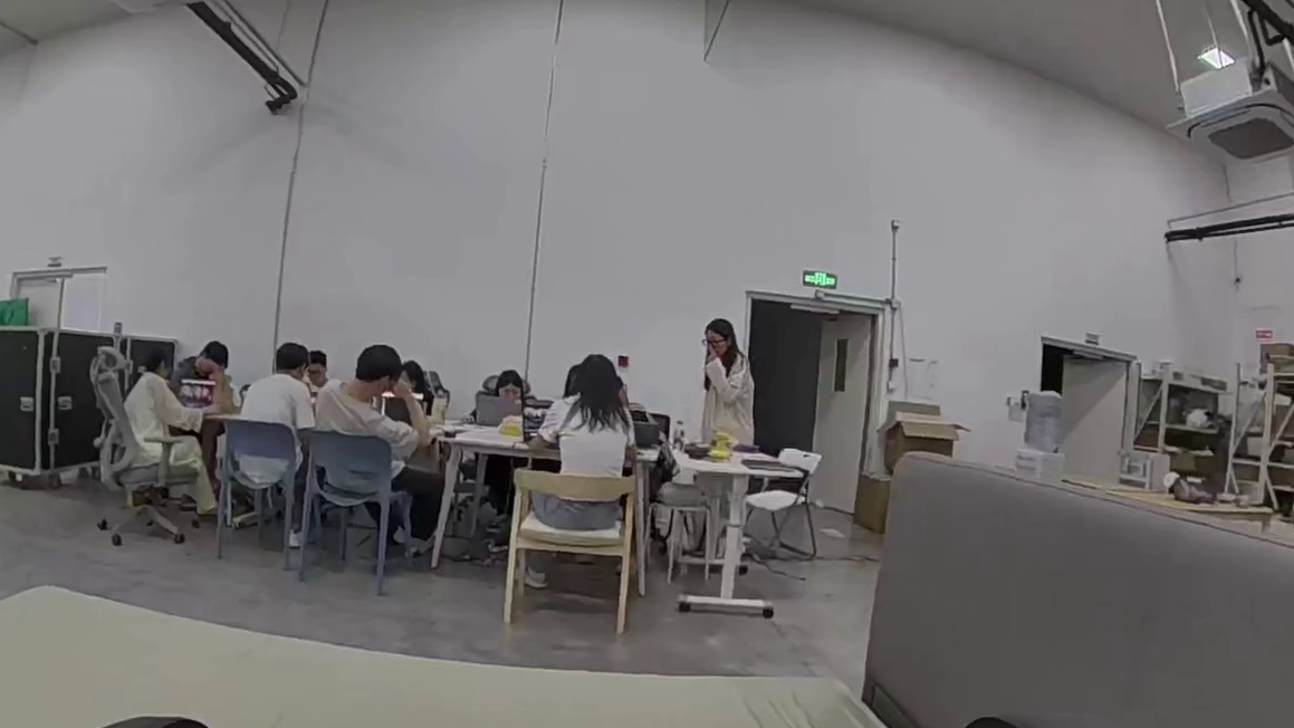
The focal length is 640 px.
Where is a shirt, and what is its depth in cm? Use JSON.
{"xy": [337, 412], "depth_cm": 290.9}
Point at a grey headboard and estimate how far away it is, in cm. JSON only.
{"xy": [993, 603], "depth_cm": 81.1}
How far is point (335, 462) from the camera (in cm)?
303.0
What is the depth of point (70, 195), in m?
5.623
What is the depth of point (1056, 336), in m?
6.140
